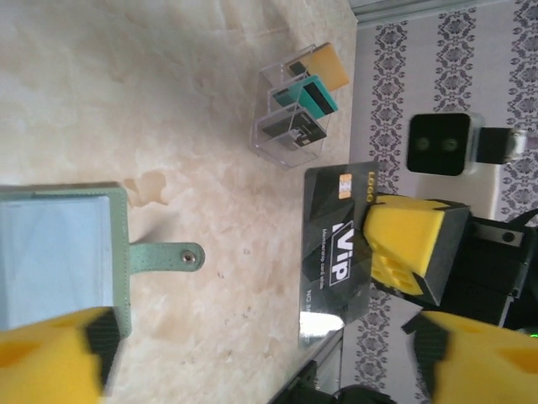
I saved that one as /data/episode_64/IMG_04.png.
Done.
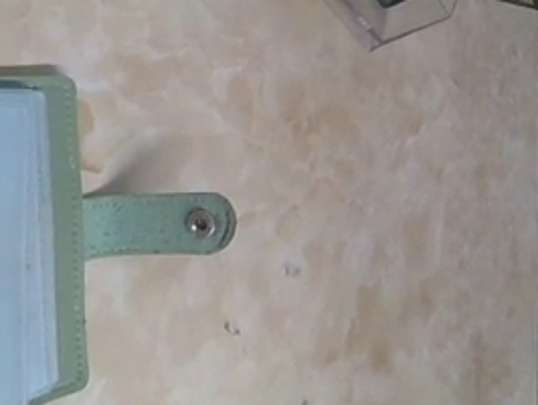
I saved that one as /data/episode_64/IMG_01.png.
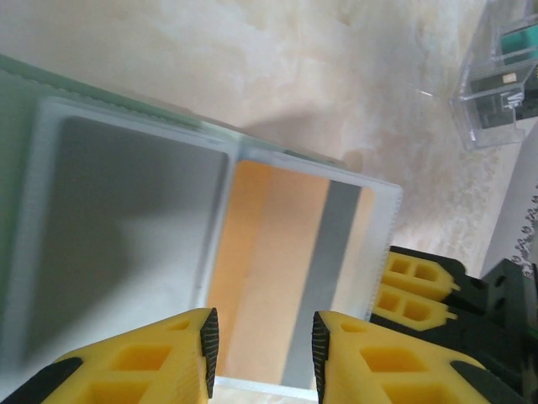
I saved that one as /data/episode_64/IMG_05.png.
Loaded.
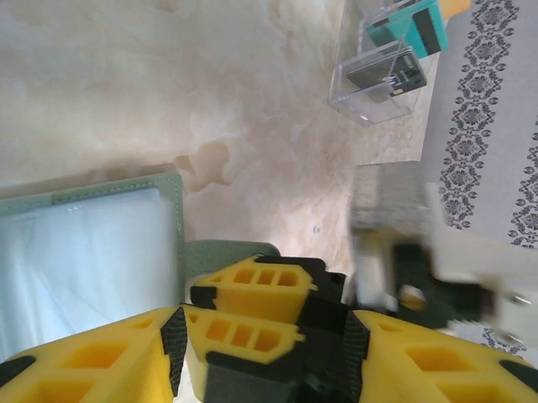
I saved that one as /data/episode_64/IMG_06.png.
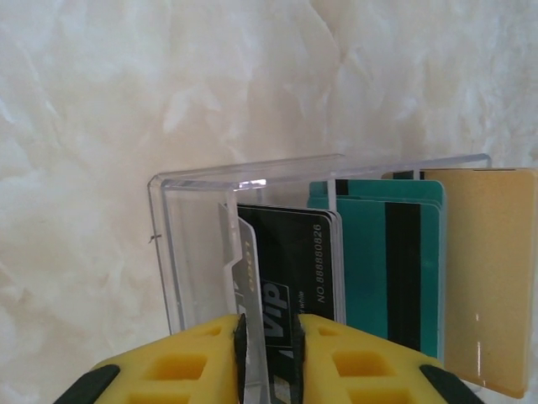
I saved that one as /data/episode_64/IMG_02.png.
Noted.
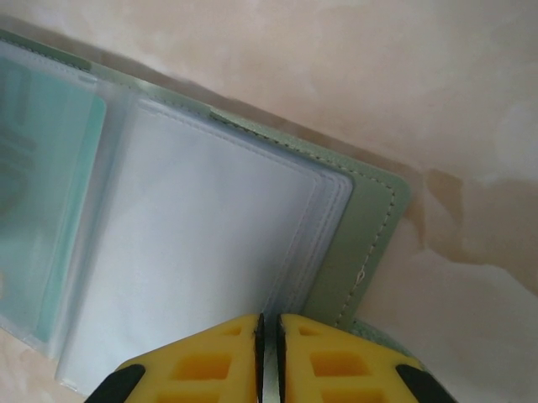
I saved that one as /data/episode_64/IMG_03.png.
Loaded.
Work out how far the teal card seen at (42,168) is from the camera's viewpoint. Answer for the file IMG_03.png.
10.5 cm
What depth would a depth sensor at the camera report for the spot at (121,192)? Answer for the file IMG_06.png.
13.6 cm
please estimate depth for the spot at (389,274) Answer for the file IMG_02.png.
12.0 cm
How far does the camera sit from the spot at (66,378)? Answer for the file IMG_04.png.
7.2 cm
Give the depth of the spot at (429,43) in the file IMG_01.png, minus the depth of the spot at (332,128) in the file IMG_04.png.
-11.1 cm
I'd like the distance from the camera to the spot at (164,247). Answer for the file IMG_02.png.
13.6 cm
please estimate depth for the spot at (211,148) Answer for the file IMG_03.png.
9.0 cm
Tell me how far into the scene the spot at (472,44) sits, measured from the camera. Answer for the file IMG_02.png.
20.6 cm
